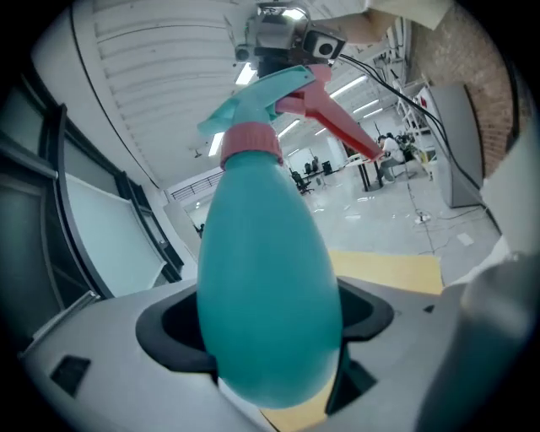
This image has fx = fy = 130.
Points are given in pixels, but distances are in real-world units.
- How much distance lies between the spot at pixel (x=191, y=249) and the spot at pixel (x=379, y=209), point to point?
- 13.4 feet
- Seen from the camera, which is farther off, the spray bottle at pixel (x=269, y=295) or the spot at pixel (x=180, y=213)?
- The spot at pixel (x=180, y=213)
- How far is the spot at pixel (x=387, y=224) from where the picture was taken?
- 4.8 feet
